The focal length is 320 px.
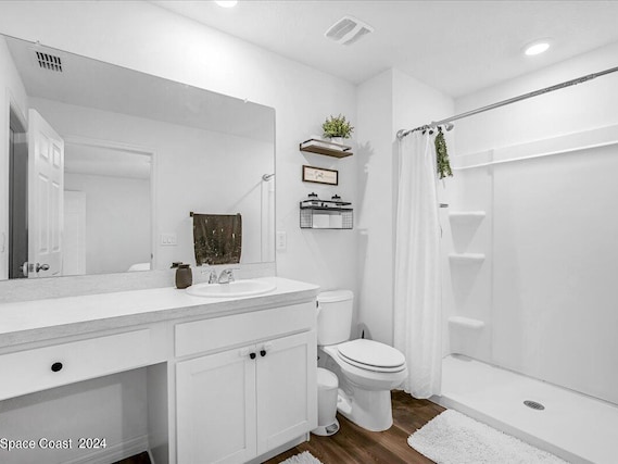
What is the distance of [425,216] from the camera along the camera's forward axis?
7.54 feet

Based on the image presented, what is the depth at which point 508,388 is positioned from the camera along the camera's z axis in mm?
2392

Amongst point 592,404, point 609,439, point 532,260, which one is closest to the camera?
point 609,439

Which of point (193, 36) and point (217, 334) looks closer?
point (217, 334)

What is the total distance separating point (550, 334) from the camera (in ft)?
8.11

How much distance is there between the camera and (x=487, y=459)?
169 cm

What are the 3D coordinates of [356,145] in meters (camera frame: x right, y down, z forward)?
(0.41, -0.74, 2.74)

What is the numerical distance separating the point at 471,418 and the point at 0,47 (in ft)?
10.6

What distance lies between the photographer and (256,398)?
1.57 metres

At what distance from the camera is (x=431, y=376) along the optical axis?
2275mm

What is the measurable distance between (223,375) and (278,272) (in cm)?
90

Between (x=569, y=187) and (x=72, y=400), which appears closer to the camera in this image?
(x=72, y=400)

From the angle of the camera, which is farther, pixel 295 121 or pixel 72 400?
pixel 295 121

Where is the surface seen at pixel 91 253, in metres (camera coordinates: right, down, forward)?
(-1.11, 0.11, 1.61)

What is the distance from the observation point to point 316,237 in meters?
2.47

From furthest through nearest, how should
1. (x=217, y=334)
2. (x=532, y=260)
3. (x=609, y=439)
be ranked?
(x=532, y=260) > (x=609, y=439) > (x=217, y=334)

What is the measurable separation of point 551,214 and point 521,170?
0.42m

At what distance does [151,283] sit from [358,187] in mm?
1757

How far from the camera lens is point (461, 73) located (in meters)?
2.59

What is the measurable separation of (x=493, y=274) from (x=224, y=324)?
2.39 meters

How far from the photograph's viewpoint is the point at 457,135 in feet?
10.1

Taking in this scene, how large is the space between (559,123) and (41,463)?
3.81 meters

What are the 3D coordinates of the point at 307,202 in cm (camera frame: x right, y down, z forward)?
(-1, -21, 232)
